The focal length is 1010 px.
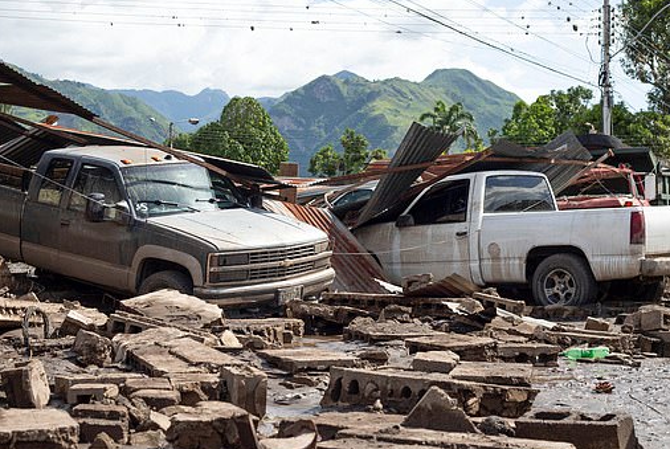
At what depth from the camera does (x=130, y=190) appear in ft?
39.2

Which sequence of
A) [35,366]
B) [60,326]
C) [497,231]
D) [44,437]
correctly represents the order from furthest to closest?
1. [497,231]
2. [60,326]
3. [35,366]
4. [44,437]

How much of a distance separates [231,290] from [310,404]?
4152 mm

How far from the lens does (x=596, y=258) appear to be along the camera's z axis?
13.1 m

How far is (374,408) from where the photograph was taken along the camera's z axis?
6.54 metres

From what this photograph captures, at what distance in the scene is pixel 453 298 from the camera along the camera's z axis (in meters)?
12.0

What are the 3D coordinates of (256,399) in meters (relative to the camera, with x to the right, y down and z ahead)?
(-0.48, 1.07, 6.16)

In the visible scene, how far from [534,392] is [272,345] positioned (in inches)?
137

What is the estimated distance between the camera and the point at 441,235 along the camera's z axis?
1400 centimetres

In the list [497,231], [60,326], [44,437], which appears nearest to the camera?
[44,437]

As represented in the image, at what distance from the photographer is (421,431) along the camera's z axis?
17.1ft

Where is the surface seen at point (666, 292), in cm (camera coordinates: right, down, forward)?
(495, 101, 1491)

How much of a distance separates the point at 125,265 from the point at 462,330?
3.93 metres

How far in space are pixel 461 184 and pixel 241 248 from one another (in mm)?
4203

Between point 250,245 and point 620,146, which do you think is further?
point 620,146

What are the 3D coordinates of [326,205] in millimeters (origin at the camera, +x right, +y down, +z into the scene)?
(-136, -294, 15964)

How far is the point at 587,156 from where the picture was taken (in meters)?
17.8

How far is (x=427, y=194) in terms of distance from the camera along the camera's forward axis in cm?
1441

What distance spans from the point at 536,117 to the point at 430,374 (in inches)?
2368

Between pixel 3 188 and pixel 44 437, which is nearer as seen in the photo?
pixel 44 437

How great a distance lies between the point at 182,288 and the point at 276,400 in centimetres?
423

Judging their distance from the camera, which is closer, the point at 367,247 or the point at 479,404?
the point at 479,404

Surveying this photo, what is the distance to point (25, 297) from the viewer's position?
10.7m
